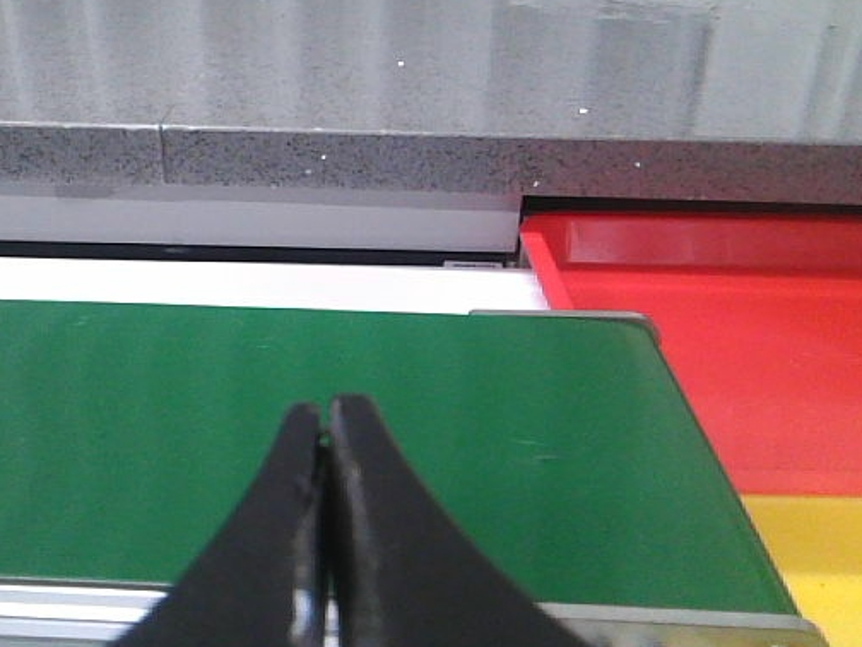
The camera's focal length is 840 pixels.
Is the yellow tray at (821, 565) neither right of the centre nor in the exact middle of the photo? No.
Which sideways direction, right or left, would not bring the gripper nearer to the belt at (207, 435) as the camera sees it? Right.
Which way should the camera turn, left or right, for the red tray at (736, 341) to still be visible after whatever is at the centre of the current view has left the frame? Right.
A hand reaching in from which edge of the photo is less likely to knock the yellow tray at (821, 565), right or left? Left.
